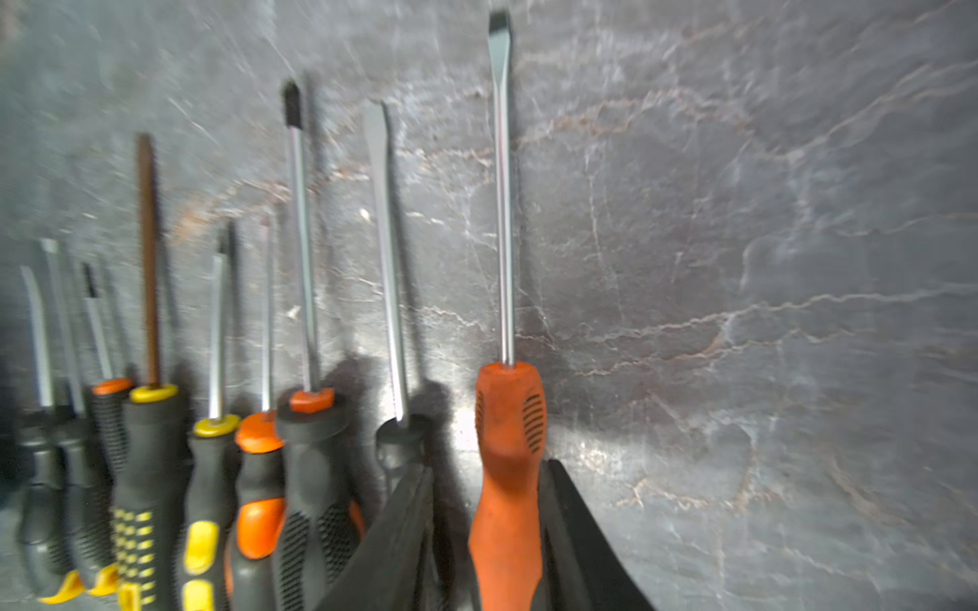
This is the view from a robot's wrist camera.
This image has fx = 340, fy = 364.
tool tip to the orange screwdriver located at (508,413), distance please 21 millimetres
